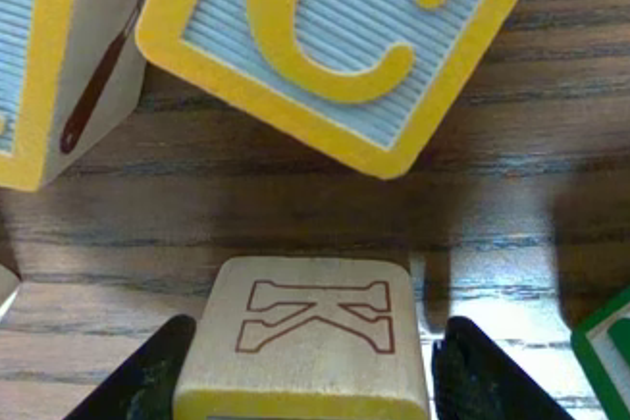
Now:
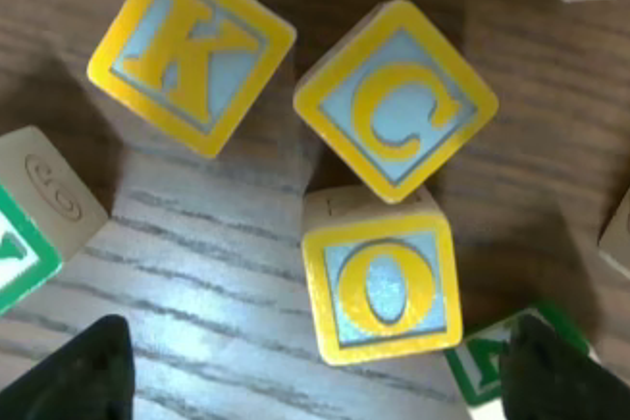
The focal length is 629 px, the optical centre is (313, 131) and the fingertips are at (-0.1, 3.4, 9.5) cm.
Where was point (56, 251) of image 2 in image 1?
out of view
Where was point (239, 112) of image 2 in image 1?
[45, 98]
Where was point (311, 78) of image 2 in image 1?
out of view
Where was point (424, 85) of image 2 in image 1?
out of view
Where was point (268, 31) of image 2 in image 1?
out of view
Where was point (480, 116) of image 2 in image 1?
out of view
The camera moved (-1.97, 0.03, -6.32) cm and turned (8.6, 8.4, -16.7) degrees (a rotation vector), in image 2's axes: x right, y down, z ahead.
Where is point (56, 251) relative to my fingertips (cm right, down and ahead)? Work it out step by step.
In image 1: out of view, so can't triangulate
Depth ≈ 12.5 cm
Right of the camera = (x - centre x) · depth / focal length = (56 - 313) · 12.5 / 629 = -5.1 cm
Down from the camera = (y - centre y) · depth / focal length = (251 - 131) · 12.5 / 629 = 2.4 cm
Offset = (right, down, depth) - fingertips = (-5.1, 2.4, 12.5) - (-0.1, 3.4, 9.5) = (-5.0, -1.0, 3.0) cm
Would the fingertips close on that exact spot? no
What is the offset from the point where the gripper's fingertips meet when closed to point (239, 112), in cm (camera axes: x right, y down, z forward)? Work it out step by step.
In image 1: (45, 98)
Lens distortion: small
With the camera's turn undone = (45, 98) rotated by (-8.6, -8.4, 16.7) degrees = (-60, 97)
Parallax in x = -60 - 239 = -299 px
Pixels from centre = -60 - 313 = -373 px
Depth = (focal length · move right - pixels from centre · move ahead) / parallax = (629 · (-1.97) - (-373) · (-6.32)) / (-299) = (-1239.13 - 2357.36) / (-299) = -3596.49 / (-299) = 12.0 cm
Right of the camera = (x - centre x) · depth / focal length = (239 - 313) · 12.0 / 629 = -1.4 cm
Down from the camera = (y - centre y) · depth / focal length = (112 - 131) · 12.0 / 629 = -0.4 cm
Offset = (right, down, depth) - fingertips = (-1.4, -0.4, 12.0) - (-0.1, 3.4, 9.5) = (-1.3, -3.8, 2.5) cm
Would the fingertips close on that exact spot? no
